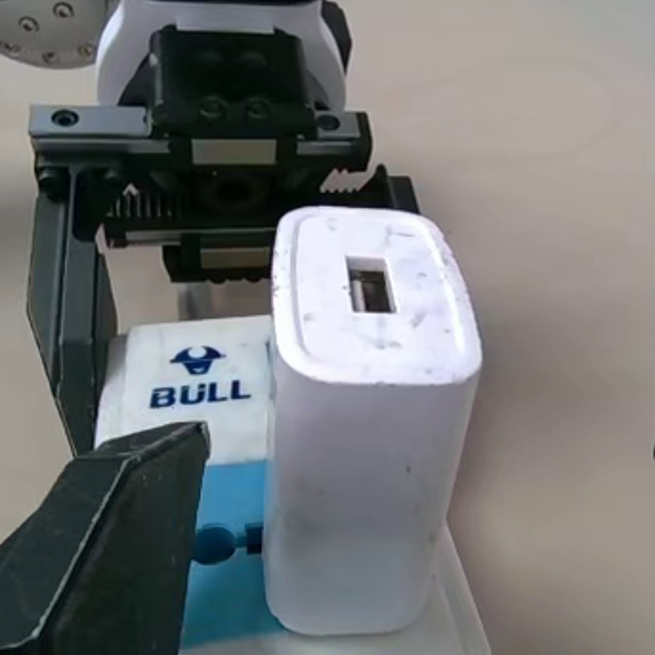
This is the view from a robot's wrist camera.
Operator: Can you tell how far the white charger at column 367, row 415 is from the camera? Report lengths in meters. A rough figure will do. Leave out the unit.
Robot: 0.09
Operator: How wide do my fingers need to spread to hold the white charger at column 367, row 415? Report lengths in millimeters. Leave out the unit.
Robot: 25
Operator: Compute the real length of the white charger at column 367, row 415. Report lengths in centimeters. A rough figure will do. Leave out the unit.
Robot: 6
